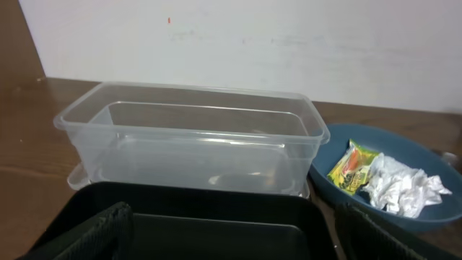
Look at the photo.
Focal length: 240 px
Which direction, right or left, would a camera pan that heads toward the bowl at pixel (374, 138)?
Right
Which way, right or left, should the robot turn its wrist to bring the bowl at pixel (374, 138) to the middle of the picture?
Right
